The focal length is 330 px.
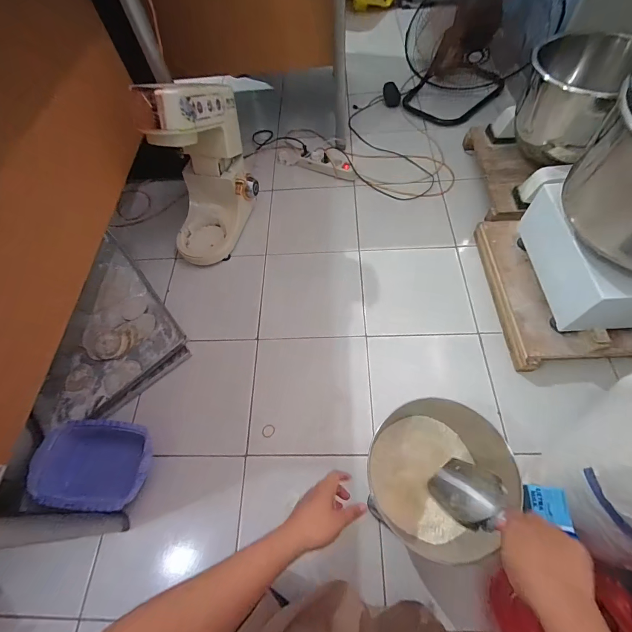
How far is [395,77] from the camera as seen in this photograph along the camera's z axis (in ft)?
5.083

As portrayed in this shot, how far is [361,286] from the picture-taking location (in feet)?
3.189

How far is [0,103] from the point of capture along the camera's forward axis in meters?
0.492

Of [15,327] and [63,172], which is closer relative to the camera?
[15,327]

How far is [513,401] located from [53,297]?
1043 mm

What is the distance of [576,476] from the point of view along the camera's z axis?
61.3cm

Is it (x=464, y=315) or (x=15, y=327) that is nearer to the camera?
(x=15, y=327)

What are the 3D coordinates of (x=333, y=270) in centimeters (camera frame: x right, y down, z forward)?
(5.0, -12.9, 93.1)

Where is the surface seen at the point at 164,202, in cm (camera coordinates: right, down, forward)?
(-58.7, -44.0, 127.8)

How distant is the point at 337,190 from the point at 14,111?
2.862ft

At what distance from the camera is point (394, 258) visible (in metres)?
0.904

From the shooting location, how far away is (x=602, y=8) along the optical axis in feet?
3.188

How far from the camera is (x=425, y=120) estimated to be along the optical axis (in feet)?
4.401

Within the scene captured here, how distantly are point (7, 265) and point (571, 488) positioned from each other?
101.8 centimetres

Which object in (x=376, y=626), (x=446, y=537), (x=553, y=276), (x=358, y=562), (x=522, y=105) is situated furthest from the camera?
(x=522, y=105)

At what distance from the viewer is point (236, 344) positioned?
0.907 metres

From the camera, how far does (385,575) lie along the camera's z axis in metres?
0.658

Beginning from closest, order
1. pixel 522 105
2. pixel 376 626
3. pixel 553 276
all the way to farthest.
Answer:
pixel 376 626, pixel 553 276, pixel 522 105

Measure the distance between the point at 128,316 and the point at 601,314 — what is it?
1.198 metres

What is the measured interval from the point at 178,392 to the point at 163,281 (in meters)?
0.355

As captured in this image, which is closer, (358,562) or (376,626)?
(376,626)

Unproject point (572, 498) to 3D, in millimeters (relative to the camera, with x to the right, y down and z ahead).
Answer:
(469, 335, 604)

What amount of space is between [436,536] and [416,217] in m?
0.914
